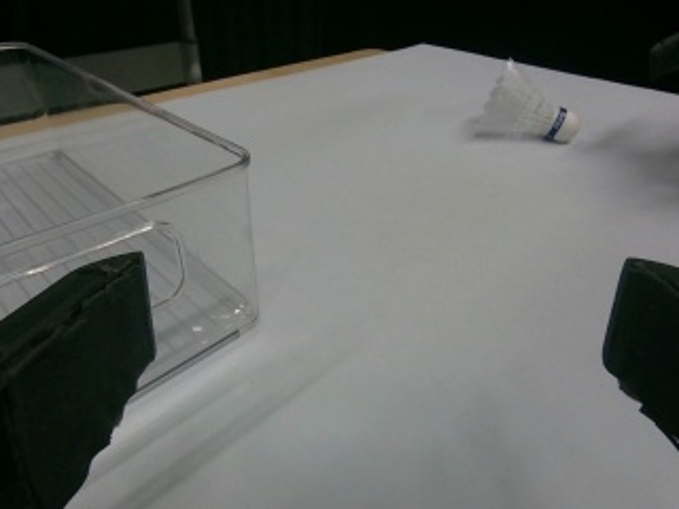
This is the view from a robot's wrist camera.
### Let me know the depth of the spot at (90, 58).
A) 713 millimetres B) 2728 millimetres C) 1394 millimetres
C

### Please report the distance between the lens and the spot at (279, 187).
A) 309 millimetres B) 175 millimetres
A

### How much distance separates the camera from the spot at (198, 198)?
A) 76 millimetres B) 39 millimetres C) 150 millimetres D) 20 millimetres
C

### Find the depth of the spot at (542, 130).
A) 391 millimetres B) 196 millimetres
A

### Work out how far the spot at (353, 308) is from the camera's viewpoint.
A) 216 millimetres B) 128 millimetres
A

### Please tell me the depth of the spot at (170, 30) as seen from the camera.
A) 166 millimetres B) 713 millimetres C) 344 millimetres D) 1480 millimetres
D

